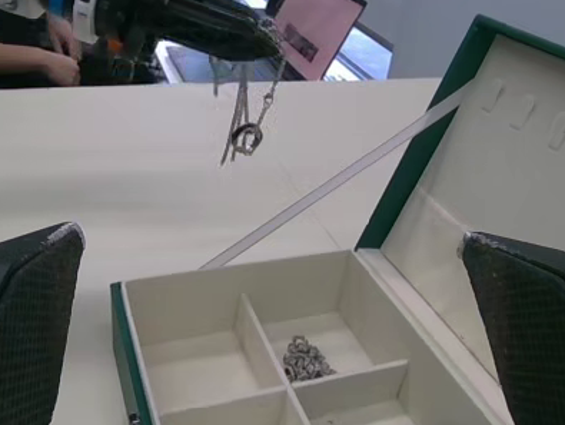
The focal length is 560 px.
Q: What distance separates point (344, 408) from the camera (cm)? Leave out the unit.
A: 33.1
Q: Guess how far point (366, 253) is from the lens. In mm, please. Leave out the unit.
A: 385
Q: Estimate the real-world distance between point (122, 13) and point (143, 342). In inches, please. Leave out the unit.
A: 7.8
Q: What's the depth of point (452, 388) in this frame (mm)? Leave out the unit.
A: 305
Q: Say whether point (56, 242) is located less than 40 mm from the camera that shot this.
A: No.
